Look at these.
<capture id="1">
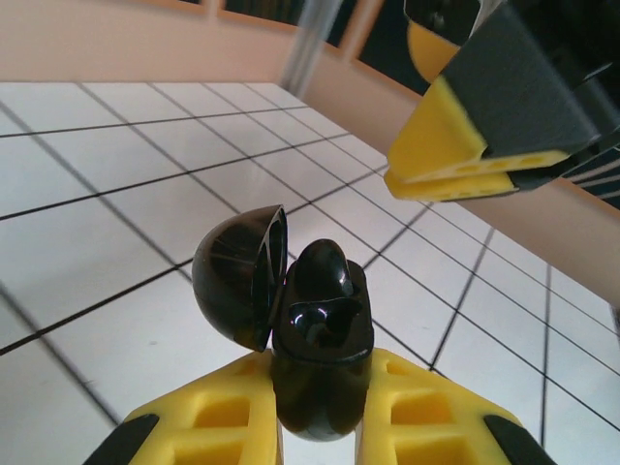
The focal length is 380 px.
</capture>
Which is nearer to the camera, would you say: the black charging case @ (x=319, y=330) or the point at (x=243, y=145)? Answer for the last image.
The black charging case @ (x=319, y=330).

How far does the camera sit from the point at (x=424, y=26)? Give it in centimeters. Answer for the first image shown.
21.2 cm.

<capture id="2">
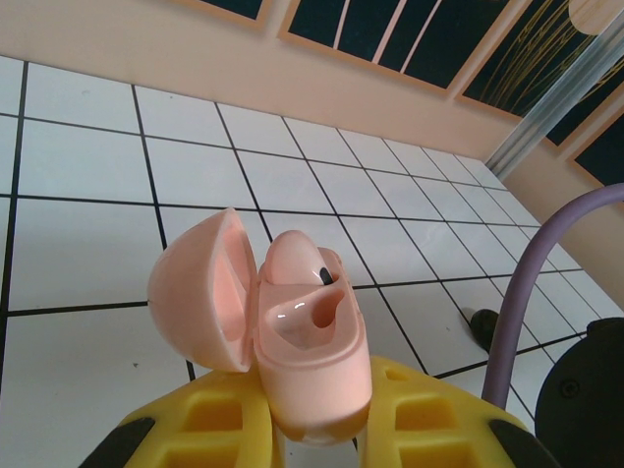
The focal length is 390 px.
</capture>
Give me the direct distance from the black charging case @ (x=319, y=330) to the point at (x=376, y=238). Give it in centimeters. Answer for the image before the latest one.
37.8 cm.

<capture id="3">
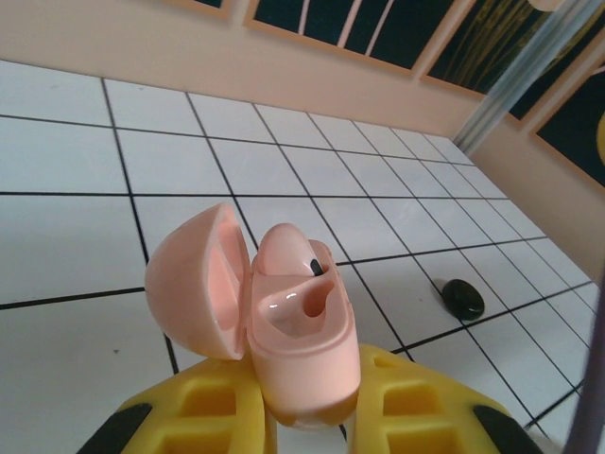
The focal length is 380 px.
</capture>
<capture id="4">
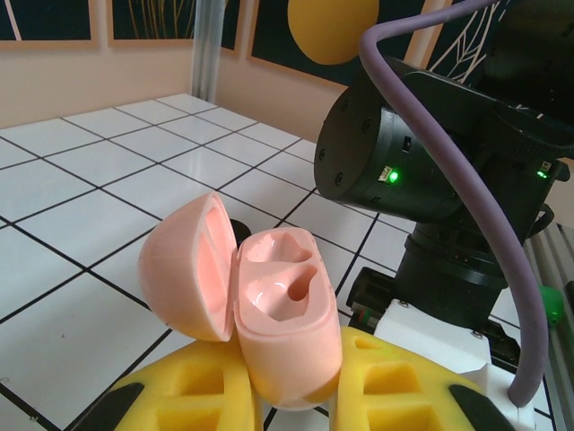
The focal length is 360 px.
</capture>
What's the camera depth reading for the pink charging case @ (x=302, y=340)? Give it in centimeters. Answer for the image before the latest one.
6.4 cm.

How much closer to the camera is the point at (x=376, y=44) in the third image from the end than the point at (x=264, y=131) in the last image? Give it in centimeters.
16.0 cm.

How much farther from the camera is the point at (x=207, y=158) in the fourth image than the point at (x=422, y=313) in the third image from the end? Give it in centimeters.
14.9 cm.

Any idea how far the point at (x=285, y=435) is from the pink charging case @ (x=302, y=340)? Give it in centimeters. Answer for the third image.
21.3 cm.

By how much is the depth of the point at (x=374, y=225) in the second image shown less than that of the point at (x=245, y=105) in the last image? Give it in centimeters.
33.6 cm.

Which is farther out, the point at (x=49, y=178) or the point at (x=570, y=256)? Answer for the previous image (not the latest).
The point at (x=570, y=256).

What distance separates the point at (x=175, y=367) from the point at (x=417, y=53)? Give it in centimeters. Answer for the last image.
69.2 cm.

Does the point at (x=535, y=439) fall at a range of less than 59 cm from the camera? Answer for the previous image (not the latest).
Yes.

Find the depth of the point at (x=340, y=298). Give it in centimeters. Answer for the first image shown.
8.2 cm.

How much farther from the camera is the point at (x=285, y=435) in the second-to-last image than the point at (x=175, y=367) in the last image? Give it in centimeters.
17.4 cm.

